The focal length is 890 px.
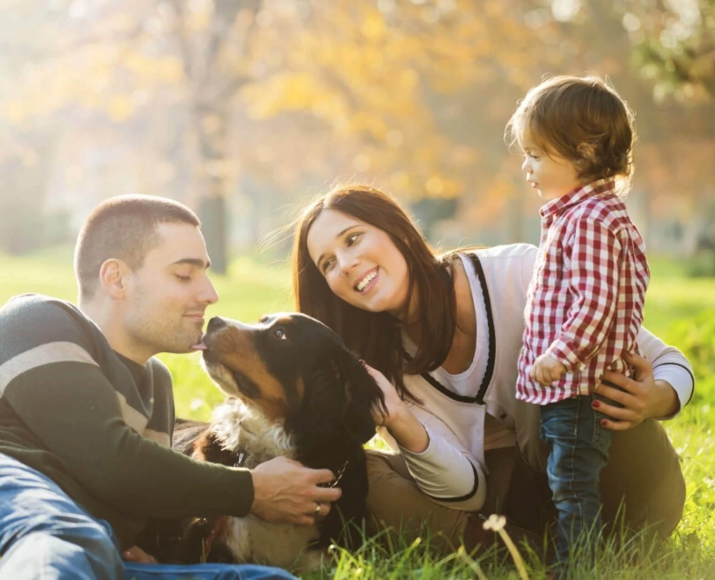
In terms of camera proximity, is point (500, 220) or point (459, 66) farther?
point (500, 220)

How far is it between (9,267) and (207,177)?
617cm

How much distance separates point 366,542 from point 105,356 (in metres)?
1.05

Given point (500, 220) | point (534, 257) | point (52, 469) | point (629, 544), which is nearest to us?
point (52, 469)

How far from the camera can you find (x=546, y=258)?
317 centimetres

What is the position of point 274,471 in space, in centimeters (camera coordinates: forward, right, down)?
(304, -28, 62)

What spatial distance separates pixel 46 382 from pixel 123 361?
46 cm

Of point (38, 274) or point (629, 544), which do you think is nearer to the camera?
point (629, 544)

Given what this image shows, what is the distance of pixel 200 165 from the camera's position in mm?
18969

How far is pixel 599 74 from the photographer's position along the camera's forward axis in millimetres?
18812

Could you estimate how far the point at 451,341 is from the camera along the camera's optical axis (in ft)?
12.2

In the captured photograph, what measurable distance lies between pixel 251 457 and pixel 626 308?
1.47 m

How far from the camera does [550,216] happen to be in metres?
3.25

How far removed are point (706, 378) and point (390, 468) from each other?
337cm

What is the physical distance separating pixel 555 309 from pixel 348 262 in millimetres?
891

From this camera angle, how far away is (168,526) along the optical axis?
3.23 meters

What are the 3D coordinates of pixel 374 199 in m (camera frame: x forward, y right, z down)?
(3.75, 0.07, -0.38)

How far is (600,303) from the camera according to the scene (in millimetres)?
2936

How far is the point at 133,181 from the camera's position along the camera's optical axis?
30.6 meters

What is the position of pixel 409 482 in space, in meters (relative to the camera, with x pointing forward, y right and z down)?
(3.61, 0.21, 0.78)

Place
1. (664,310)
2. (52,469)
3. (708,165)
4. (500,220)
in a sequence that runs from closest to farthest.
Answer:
1. (52,469)
2. (664,310)
3. (708,165)
4. (500,220)

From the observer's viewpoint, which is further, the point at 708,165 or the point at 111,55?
the point at 708,165

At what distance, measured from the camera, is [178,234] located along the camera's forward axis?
126 inches
